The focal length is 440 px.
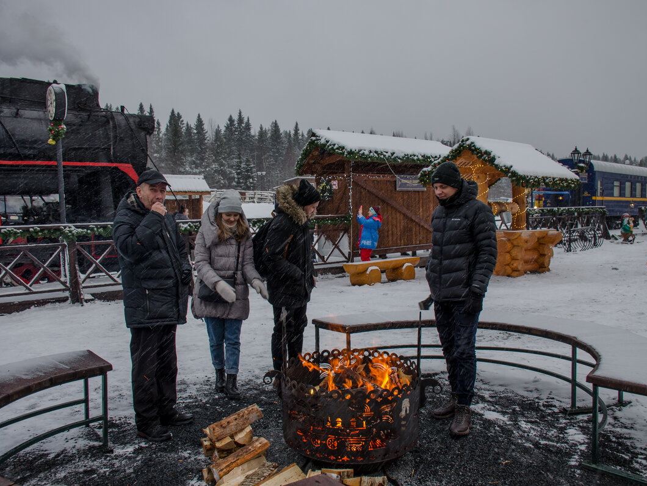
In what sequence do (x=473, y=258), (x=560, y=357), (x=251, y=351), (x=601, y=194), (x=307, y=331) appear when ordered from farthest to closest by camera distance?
(x=601, y=194) → (x=307, y=331) → (x=251, y=351) → (x=560, y=357) → (x=473, y=258)

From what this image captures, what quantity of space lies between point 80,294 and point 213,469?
6852 millimetres

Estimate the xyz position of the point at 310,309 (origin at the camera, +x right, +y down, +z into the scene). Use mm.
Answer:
(-232, 1167, 7701)

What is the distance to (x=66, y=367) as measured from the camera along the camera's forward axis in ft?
10.2

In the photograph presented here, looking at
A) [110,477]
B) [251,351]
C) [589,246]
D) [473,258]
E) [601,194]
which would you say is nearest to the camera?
[110,477]

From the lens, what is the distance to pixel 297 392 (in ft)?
8.77

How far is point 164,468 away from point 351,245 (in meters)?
9.86

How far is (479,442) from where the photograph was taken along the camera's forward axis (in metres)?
3.20

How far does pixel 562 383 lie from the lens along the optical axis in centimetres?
440

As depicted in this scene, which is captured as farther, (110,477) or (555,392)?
(555,392)

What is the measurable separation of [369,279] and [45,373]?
25.8 ft

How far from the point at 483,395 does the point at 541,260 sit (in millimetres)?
8400

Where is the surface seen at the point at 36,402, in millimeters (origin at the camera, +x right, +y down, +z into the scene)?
(-2615, 1454, 3971)

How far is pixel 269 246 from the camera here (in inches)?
157

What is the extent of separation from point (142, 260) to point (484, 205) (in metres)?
2.62

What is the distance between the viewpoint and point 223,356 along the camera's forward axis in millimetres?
4186

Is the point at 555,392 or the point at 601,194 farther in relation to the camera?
the point at 601,194

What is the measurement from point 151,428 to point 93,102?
12.3 metres

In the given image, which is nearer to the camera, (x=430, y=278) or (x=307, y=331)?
(x=430, y=278)

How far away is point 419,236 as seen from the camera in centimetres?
1408

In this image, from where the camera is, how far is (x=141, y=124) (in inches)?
521

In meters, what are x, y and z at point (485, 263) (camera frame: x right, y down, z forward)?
(1.21, 0.15, 3.30)

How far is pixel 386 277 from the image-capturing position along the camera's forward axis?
35.9 ft
